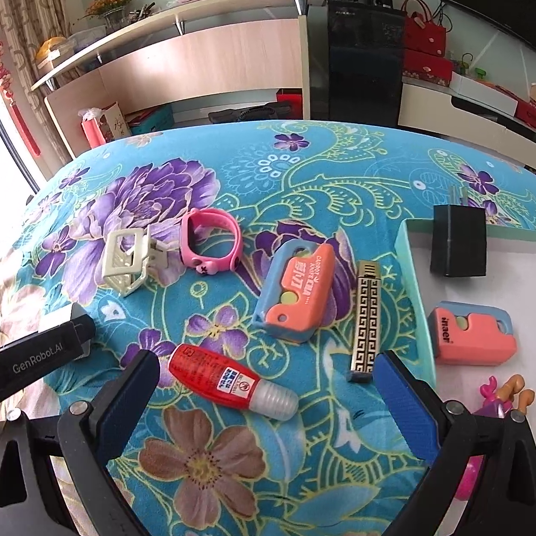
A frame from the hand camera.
Before I do anything, I need to know how wide the smartwatch at (195, 219) is. Measure in mm.

around 48 millimetres

